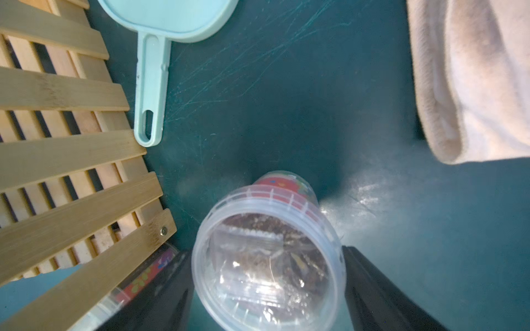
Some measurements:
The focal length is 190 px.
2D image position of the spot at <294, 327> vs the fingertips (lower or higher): Lower.
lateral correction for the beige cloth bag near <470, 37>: Right.
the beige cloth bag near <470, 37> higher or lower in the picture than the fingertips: Higher.
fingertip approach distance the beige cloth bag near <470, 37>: 4.7 cm.
